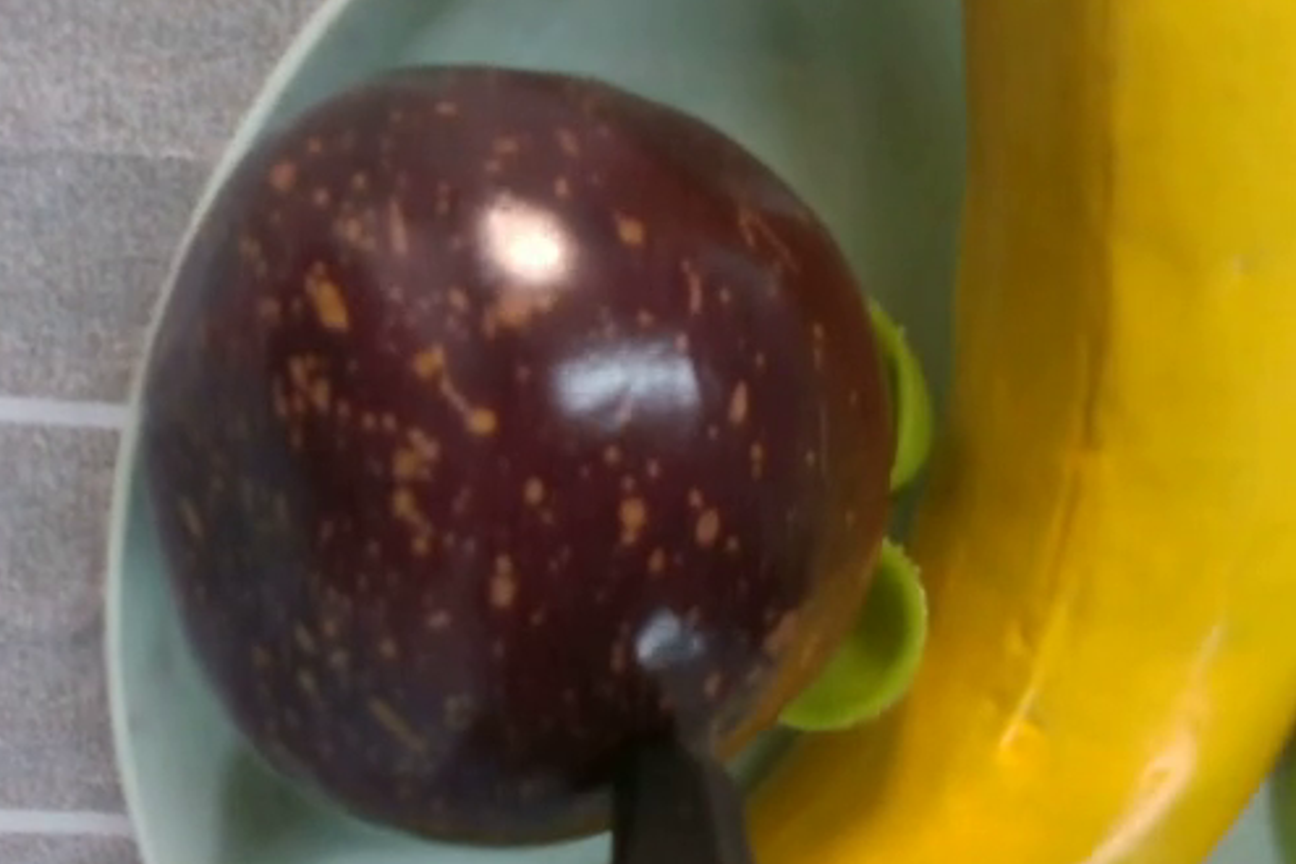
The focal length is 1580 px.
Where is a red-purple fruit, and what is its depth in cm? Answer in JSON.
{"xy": [506, 443], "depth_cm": 11.3}
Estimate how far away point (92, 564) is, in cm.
17.2
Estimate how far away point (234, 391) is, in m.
0.121
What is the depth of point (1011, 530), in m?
0.141
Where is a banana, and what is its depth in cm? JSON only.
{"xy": [1103, 498], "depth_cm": 13.4}
